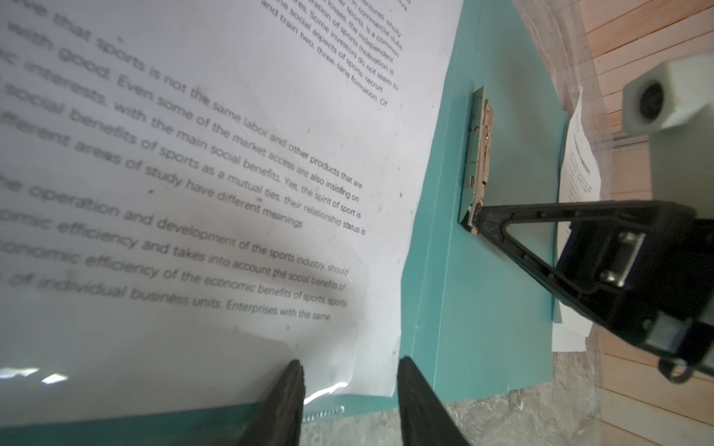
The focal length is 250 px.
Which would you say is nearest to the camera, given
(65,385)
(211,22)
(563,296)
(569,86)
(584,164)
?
(65,385)

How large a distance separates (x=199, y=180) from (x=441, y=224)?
0.431ft

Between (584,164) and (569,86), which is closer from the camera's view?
(569,86)

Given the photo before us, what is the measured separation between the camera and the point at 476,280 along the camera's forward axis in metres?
0.182

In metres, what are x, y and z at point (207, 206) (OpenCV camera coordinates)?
(-0.045, -0.007, 0.079)

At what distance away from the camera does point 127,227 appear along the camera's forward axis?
6.7 cm

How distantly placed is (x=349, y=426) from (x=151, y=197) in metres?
0.116

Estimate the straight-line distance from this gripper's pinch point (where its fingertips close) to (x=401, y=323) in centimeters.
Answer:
4.9

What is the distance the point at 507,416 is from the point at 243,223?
0.271 metres

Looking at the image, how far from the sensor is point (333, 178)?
108mm

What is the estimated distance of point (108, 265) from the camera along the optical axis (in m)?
0.065

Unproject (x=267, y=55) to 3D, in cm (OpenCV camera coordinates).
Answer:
(-3.0, -5.9, 9.1)

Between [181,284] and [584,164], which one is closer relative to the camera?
[181,284]

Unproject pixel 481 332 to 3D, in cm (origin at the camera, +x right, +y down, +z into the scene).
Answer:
(9.8, 7.2, 18.6)

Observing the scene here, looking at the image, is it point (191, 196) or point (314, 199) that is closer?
point (191, 196)

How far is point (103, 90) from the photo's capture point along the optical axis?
0.213ft

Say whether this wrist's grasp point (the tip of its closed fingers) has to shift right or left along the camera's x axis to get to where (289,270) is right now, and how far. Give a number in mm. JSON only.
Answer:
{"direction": "left", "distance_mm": 22}

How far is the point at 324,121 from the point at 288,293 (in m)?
0.067

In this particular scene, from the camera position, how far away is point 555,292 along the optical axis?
0.485ft

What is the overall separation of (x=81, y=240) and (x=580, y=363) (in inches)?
22.99

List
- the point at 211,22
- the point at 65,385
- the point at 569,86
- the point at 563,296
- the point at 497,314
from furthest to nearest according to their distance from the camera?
the point at 569,86 → the point at 497,314 → the point at 563,296 → the point at 211,22 → the point at 65,385

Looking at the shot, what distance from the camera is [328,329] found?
10.6cm

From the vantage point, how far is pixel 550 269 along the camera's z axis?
14.8 centimetres

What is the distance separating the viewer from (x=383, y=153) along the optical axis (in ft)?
0.414

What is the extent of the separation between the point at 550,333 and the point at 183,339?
365 mm

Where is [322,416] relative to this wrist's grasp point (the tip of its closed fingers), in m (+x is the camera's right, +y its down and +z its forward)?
(-0.011, 0.022, 0.010)

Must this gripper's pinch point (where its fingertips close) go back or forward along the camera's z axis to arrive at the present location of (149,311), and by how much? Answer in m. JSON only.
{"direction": "back", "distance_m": 0.024}
